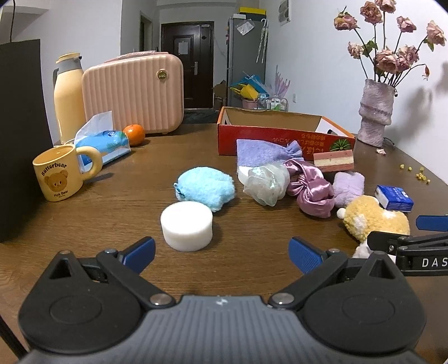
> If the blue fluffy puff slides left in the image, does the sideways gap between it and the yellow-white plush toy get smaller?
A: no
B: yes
A
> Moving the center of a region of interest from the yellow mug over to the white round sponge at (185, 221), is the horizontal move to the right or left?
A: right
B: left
A
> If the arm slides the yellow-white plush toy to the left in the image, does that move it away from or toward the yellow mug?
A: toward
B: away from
A
